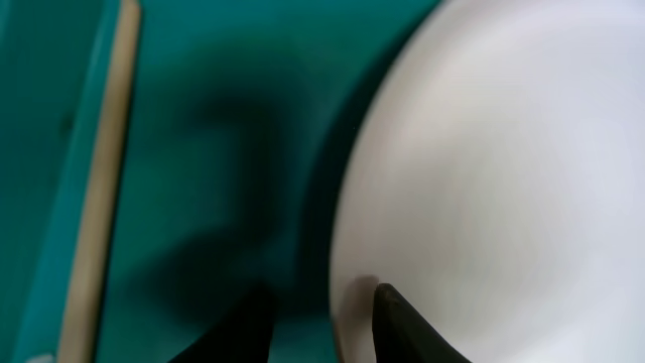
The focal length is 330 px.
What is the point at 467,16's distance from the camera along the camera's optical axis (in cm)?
9.9

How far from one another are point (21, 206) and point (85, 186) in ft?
0.045

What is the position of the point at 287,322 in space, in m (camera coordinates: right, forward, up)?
(-0.010, 0.095, -0.041)

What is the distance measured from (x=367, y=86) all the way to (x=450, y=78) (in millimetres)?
28

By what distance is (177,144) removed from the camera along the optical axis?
0.289 ft

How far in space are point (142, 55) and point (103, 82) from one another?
0.012m

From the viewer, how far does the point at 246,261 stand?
9.3 centimetres

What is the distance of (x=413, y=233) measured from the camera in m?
0.101

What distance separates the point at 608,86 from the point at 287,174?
11.3 centimetres

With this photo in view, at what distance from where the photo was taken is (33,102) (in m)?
0.076

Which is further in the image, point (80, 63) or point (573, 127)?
point (573, 127)

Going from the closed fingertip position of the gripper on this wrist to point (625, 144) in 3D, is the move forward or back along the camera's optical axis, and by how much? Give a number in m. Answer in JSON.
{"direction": "forward", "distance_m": 0.019}

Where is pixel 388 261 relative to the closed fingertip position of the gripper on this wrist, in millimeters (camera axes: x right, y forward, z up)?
(21, 4, 10)

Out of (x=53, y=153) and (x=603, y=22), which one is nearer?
(x=53, y=153)

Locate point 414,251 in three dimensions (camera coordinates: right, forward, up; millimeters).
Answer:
(28, 101, -21)

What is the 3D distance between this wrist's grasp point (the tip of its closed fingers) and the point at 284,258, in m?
0.016

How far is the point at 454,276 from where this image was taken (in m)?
0.104

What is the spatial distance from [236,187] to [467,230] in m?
0.073

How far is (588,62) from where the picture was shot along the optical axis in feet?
0.355

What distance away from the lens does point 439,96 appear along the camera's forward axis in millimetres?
100

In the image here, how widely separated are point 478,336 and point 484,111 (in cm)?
7.3

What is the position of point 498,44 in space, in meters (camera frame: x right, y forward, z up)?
(0.055, 0.103, 0.043)

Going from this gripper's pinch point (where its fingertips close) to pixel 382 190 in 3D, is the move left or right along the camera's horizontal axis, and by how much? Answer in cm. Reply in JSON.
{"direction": "right", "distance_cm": 1.9}

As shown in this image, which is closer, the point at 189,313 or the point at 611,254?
the point at 189,313

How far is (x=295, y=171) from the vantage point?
0.094 meters
